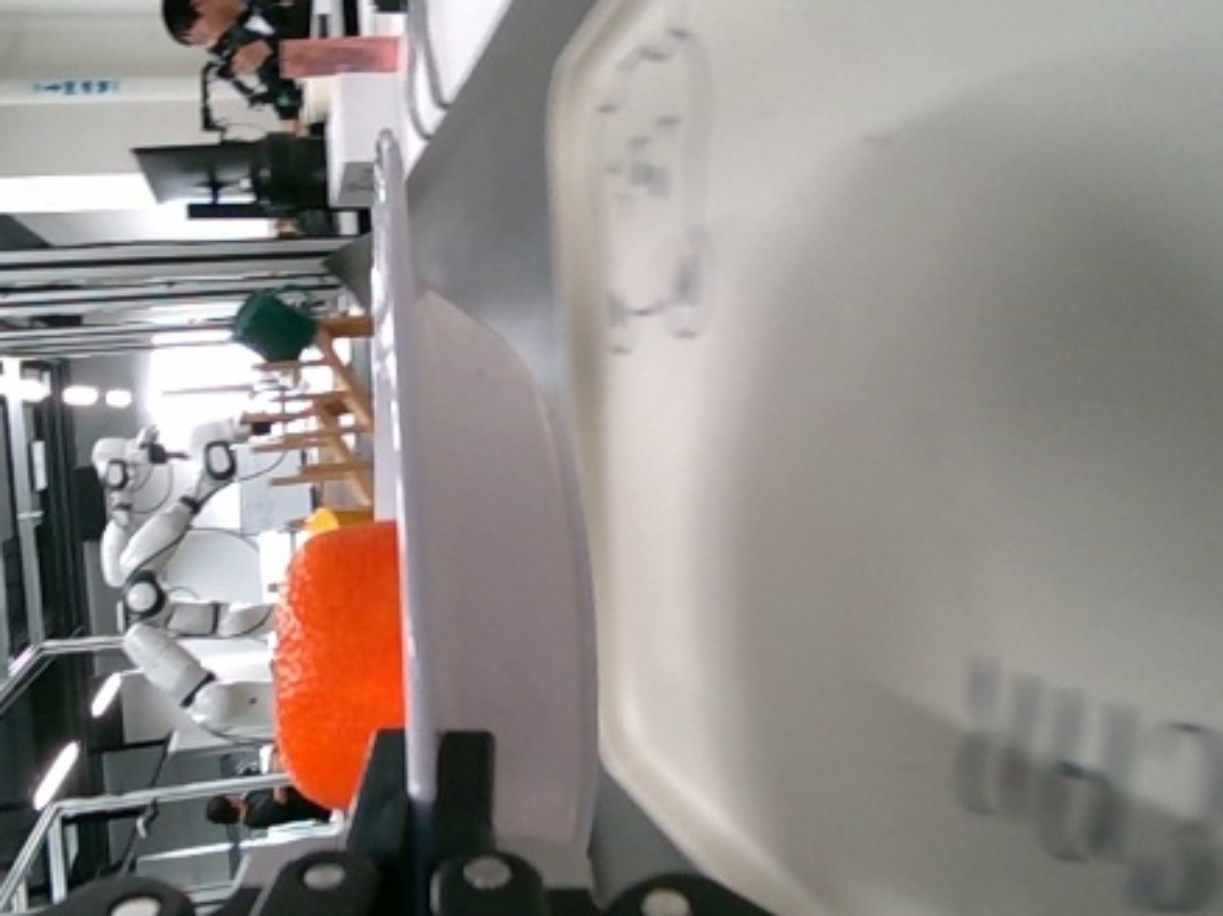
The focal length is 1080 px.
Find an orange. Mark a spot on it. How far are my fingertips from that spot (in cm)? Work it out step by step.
Where the fingertips would meet: at (411, 822), depth ~ 16.4 cm
Orange: at (336, 668), depth ~ 20.0 cm
Forward = object depth - fingertip depth = 20.0 - 16.4 = 3.6 cm
Right of the fingertips ~ -1.6 cm
Down from the fingertips ~ -1.5 cm
Total distance = sqrt(forward**2 + right**2 + down**2) = sqrt(3.6**2 + (-1.6)**2 + (-1.5)**2) = 4.2 cm
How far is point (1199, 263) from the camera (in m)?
0.14
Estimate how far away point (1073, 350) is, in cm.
16.1
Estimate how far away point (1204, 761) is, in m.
0.14
